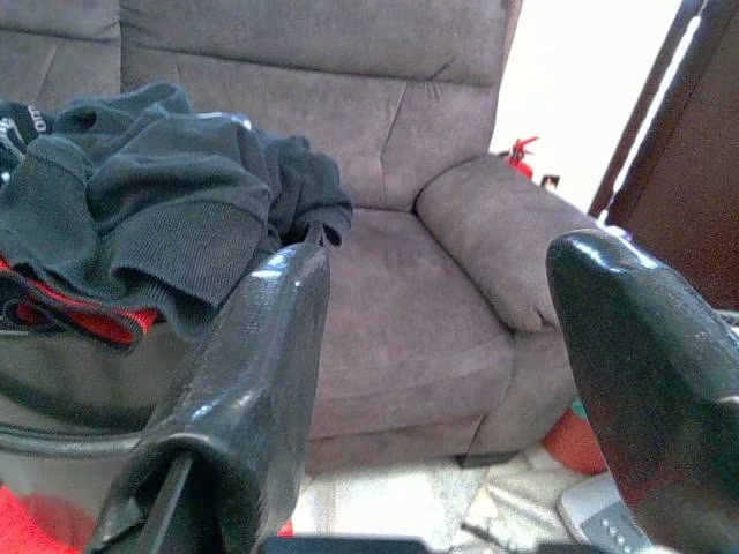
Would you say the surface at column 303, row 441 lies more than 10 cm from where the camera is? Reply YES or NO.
NO.
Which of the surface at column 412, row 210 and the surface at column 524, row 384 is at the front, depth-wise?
The surface at column 524, row 384.
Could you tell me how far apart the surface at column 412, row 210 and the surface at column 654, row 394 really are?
112.7 cm.
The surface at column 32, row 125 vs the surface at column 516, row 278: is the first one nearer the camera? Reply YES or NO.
YES.
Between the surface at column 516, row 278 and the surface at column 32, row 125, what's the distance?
71.4 cm.
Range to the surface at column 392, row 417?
80.9 cm.
